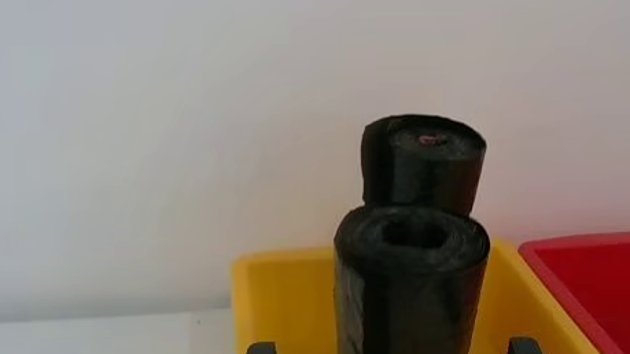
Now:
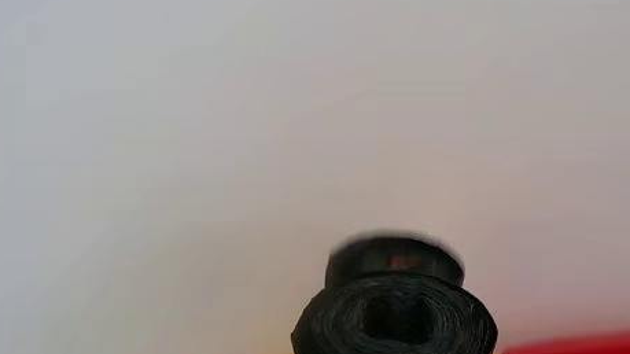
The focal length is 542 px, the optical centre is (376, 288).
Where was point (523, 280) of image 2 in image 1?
[544, 179]
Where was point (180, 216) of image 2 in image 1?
[223, 112]
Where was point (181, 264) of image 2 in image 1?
[224, 159]
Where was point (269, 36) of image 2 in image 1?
out of view
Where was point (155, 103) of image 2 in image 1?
out of view
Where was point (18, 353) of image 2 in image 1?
[79, 244]
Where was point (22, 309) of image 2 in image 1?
[81, 202]
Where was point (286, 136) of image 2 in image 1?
[322, 32]
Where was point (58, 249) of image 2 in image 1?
[112, 144]
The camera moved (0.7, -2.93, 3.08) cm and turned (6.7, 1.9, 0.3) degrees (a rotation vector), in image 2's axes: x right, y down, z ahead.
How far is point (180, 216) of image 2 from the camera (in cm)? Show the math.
Match in image 1: (223, 112)
Lens distortion: small
Corrected for the turn = (223, 112) rotated by (-6.7, -1.9, -0.3) degrees = (208, 179)
Parallax in y = 179 - 216 = -37 px
Pixels from centre = 179 - 288 = -109 px
Depth = (focal length * move down - pixels from centre * move ahead) / parallax = (542 * (-2.93) - (-109) * 3.08) / (-37) = (-1588.06 - (-335.72)) / (-37) = -1252.34 / (-37) = 33.8 cm
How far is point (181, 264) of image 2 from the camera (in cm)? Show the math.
Match in image 1: (224, 159)
Lens distortion: small
Corrected for the turn = (224, 159) rotated by (-6.7, -1.9, -0.3) degrees = (207, 224)
Parallax in y = 224 - 264 = -40 px
Pixels from centre = 224 - 288 = -64 px
Depth = (focal length * move down - pixels from centre * move ahead) / parallax = (542 * (-2.93) - (-64) * 3.08) / (-40) = (-1588.06 - (-197.12)) / (-40) = -1390.94 / (-40) = 34.8 cm
